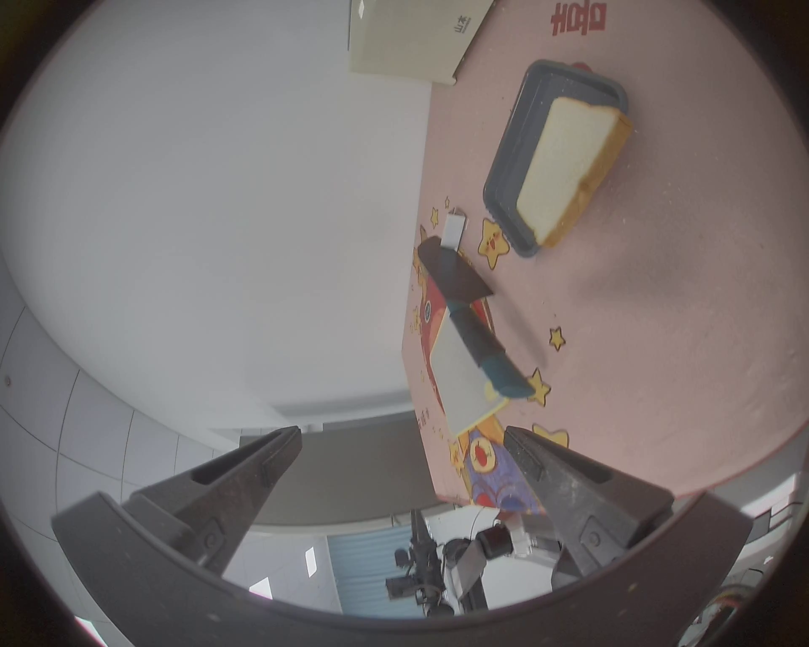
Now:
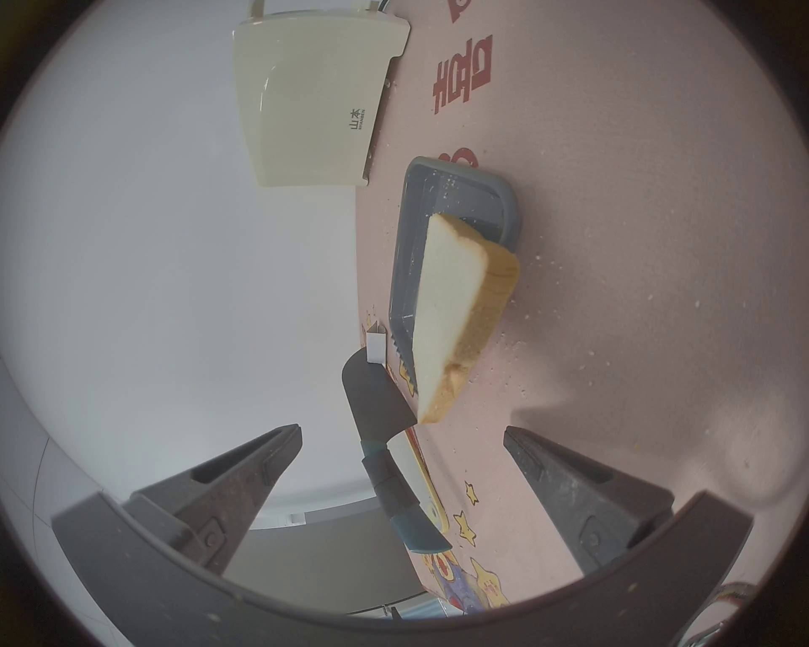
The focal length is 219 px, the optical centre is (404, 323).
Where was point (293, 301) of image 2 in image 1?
[355, 196]
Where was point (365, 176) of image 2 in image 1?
[455, 76]
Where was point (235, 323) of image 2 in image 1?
[292, 216]
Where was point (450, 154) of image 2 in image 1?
[568, 64]
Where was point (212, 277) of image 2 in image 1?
[273, 167]
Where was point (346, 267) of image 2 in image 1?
[411, 166]
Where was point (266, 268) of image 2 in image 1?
[332, 160]
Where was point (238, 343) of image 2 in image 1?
[292, 237]
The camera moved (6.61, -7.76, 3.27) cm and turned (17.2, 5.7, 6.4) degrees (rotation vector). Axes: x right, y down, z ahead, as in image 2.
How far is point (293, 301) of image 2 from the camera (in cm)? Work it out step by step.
In image 1: (355, 196)
Lens distortion: too large to triangulate
Depth by eye ≈ 45.7 cm
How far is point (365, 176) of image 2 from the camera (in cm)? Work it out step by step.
In image 1: (455, 76)
Lens distortion: too large to triangulate
Depth by eye ≈ 27.7 cm
